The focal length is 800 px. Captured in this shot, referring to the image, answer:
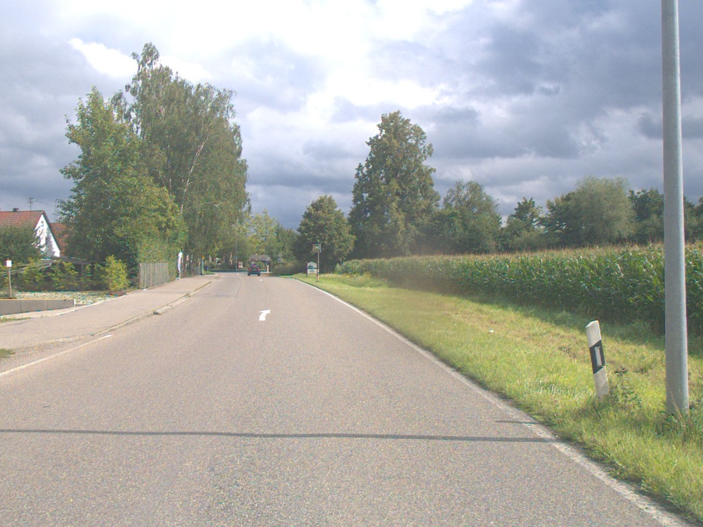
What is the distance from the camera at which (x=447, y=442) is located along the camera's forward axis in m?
7.04

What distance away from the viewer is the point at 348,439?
7.06 metres

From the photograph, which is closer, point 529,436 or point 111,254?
point 529,436

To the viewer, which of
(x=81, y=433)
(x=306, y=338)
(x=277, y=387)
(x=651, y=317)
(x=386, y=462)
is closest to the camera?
(x=386, y=462)

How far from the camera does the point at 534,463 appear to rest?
633 cm

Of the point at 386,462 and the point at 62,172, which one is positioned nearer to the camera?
the point at 386,462

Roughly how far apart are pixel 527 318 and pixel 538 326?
2.86 meters

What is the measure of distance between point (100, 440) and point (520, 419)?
13.5ft

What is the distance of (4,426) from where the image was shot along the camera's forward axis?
24.3 feet

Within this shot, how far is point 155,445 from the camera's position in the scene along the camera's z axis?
22.3 feet

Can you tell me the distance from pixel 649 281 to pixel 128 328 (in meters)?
12.8

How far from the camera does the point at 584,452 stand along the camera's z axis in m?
6.75

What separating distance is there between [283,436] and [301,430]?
32 cm

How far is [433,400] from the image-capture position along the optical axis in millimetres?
9294

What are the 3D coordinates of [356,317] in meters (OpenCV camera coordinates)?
(0.15, 1.55, 24.16)

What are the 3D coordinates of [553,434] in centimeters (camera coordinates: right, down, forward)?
(188, 152, 750)

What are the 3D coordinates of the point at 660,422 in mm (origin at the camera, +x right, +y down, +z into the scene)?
(2710, 1333, 7111)

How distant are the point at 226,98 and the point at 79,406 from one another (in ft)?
198

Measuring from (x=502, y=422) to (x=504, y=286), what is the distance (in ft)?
82.7

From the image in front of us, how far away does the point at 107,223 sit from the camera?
4123 cm

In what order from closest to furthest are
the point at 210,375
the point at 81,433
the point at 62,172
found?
the point at 81,433 < the point at 210,375 < the point at 62,172

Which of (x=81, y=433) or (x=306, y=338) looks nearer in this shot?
(x=81, y=433)

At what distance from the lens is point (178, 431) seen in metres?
7.38
